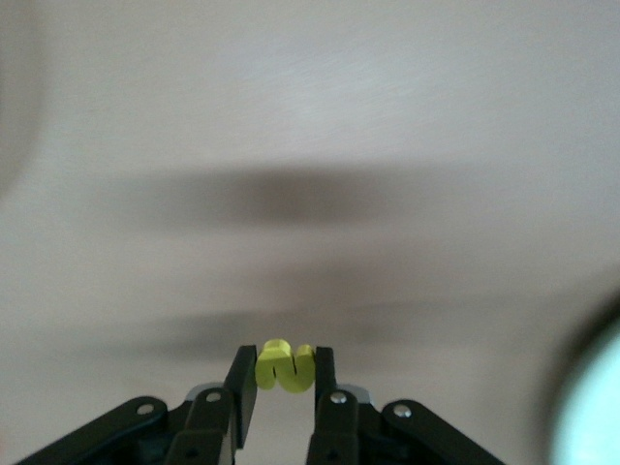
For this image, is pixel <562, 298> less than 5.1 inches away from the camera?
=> No.
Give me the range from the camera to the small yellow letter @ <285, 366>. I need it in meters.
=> ~0.150 meters.
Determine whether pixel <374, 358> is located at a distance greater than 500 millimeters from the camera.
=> No.
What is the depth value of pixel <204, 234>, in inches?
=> ~7.9 inches.
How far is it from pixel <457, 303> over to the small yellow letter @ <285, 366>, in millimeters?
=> ~105 millimeters.
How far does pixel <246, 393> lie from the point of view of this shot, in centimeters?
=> ~13.5 centimeters.
